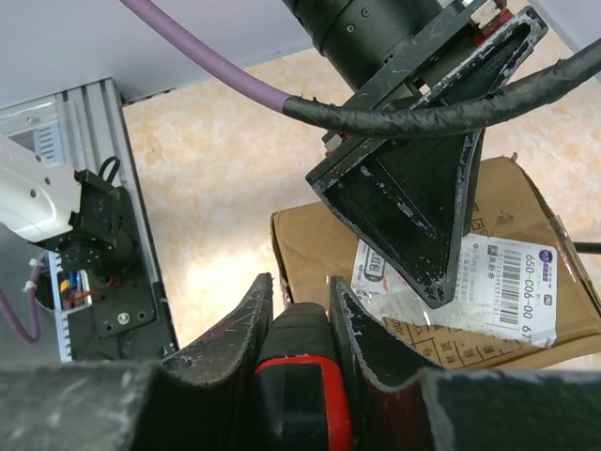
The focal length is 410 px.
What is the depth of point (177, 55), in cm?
65.6
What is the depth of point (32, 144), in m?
0.599
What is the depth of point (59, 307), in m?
0.499
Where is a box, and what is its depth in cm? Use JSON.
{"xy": [315, 244], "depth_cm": 26.3}
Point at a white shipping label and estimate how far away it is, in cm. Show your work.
Location: (503, 304)
Edge pixels: (451, 326), (466, 236)
Size in pixels = √((466 - 451)² + (326 - 236)²) = 91 px
True size ≈ 6.1 cm
Depth = focal length · true size / size in pixels = 410 · 6.1 / 91 = 27.5 cm
